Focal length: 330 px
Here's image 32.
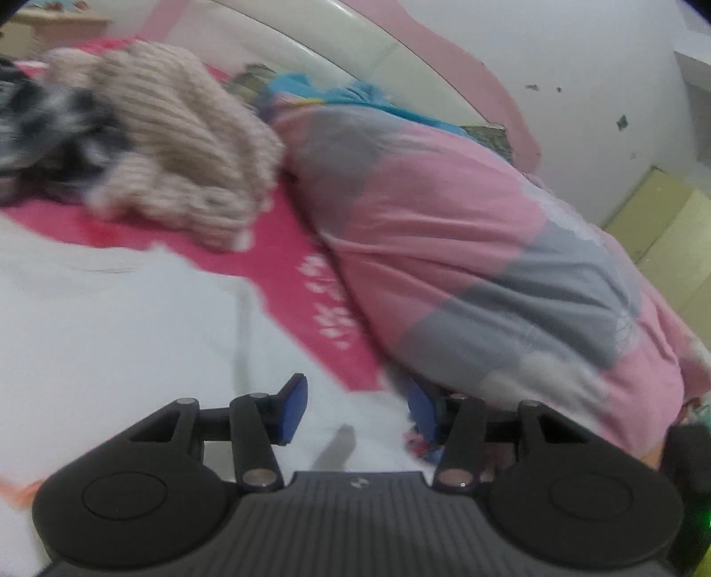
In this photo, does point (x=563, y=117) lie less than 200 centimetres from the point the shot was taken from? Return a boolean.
True
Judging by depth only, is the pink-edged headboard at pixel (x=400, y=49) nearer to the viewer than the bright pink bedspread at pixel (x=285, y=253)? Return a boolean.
False
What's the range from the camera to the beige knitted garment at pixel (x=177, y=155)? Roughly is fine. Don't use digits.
Twenty-five centimetres
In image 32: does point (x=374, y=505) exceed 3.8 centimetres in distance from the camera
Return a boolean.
True
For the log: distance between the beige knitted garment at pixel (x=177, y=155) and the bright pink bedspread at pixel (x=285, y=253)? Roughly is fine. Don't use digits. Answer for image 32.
Fifteen centimetres
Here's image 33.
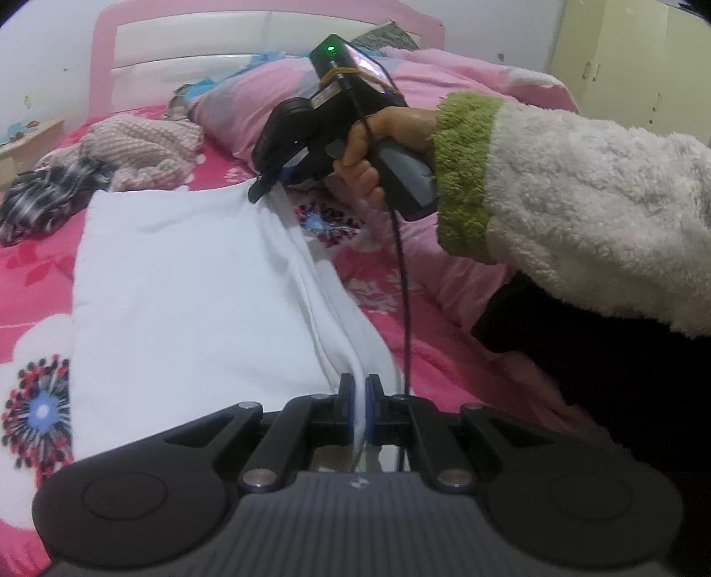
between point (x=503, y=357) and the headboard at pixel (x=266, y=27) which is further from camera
The headboard at pixel (x=266, y=27)
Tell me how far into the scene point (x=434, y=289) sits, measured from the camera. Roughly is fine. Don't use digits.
Thirty-six centimetres
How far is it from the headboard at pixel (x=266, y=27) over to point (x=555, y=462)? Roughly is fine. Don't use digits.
One hundred forty-four centimetres
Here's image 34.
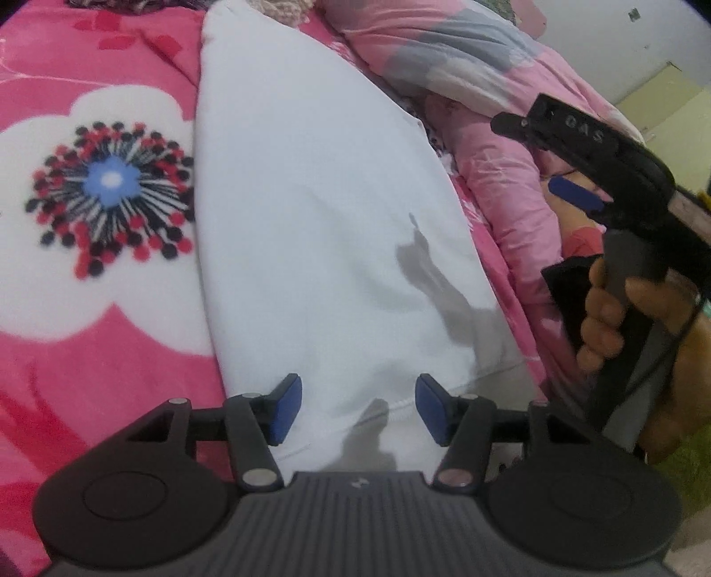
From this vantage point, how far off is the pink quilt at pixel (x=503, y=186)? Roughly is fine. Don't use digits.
Thirty-nine centimetres
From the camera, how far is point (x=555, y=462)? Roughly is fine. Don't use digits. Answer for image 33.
Six centimetres
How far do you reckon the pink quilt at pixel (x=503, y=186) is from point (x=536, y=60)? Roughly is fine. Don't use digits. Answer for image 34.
Twenty-three centimetres
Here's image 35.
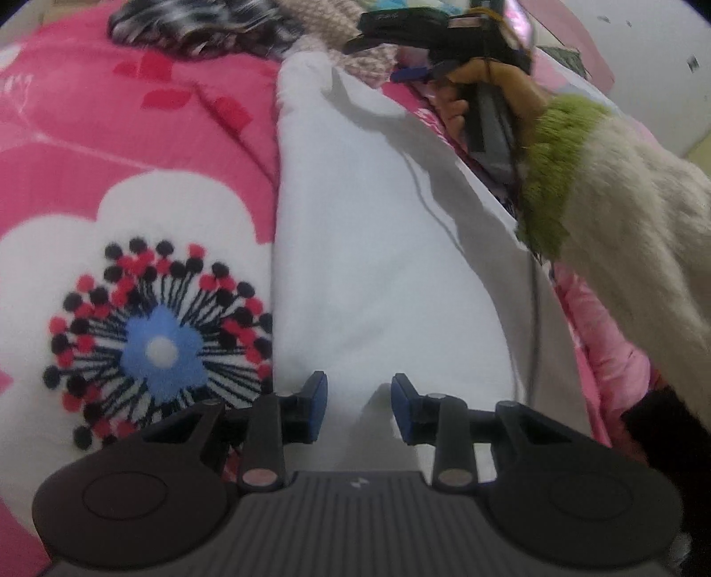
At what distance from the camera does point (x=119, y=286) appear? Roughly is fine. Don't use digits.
Fourteen centimetres
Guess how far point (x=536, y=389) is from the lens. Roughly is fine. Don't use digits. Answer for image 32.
Twenty-three centimetres
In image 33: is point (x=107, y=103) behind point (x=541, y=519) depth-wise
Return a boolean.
True
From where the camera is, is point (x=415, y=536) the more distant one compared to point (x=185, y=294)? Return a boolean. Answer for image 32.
False
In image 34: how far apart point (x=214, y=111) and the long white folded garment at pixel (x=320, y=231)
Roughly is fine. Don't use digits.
Fourteen centimetres
